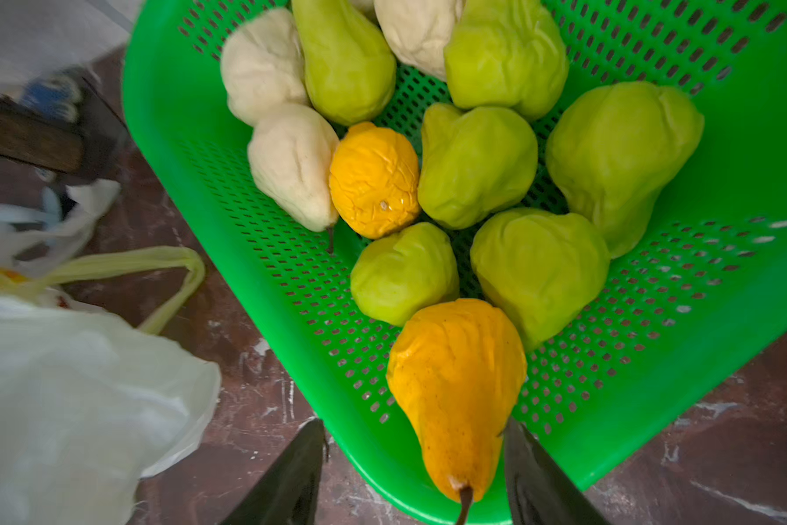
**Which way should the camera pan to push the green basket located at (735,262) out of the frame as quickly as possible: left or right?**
left

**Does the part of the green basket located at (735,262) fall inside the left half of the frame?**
no

